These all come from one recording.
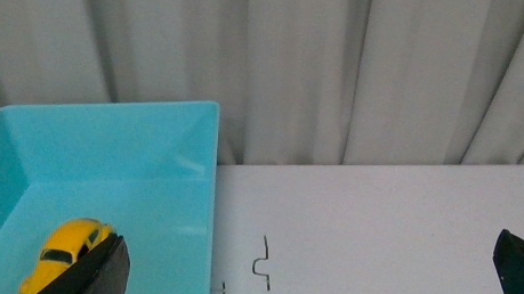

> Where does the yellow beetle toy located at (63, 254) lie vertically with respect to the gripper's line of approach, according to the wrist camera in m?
0.206 m down.
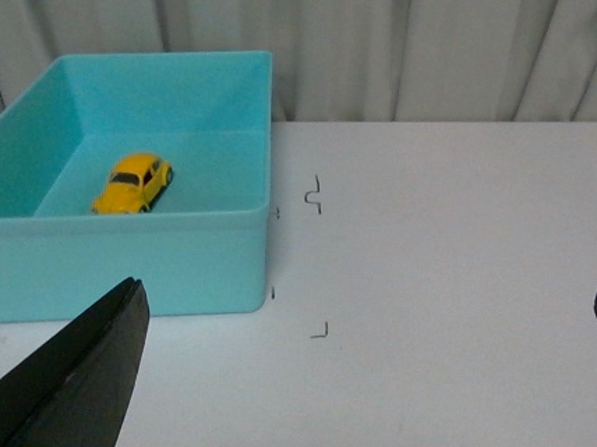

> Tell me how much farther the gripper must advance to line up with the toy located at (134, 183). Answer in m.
Close to 0.349 m.
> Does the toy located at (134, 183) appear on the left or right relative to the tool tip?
Going by the photo, left.
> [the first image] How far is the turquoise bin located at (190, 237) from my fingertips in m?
About 0.378 m from the turquoise bin located at (190, 237).
